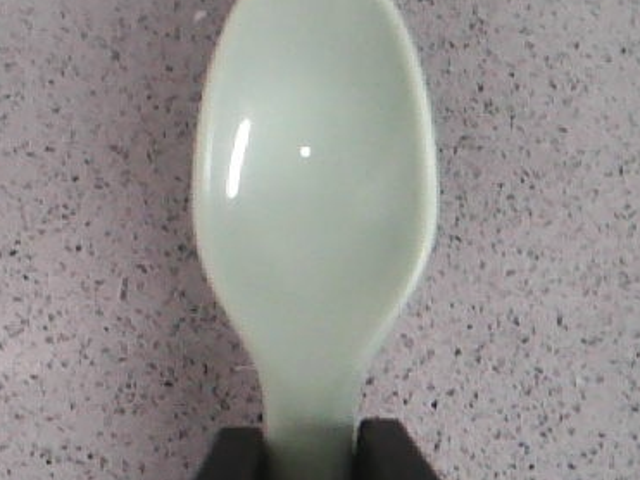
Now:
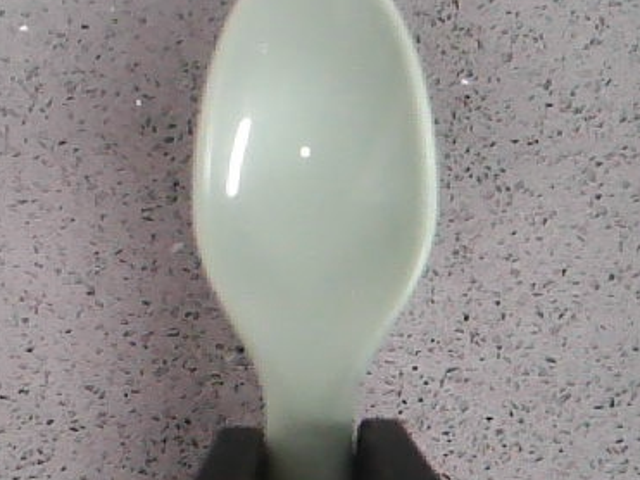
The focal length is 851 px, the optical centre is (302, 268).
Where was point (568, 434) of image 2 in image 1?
[577, 195]
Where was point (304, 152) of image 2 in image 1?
moved
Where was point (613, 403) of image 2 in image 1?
[621, 167]
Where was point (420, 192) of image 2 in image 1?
moved
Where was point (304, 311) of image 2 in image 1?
moved
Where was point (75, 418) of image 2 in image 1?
[99, 172]
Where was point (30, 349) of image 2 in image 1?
[56, 106]
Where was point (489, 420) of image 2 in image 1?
[500, 182]
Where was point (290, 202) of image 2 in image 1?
moved
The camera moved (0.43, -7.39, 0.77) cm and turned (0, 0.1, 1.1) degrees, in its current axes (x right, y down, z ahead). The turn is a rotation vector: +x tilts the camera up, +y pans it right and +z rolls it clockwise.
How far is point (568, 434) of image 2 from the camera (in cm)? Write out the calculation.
Same point in image 1: (577, 195)
Lens distortion: small
With the camera's turn undone = (577, 195) rotated by (0, -0.1, -1.1) degrees = (574, 190)
Shift in y = 190 - 434 = -244 px
Pixels from centre = 190 - 268 = -78 px
Depth = (focal length × move down - pixels from centre × move ahead) / shift = (851 × (-7.39) - (-78) × 0.77) / (-244) = (-6288.89 - (-60.06)) / (-244) = -6228.83 / (-244) = 25.5 cm
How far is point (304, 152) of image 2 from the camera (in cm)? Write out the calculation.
Same point in image 1: it moved, so can't triangulate
Depth ≈ 13.6 cm
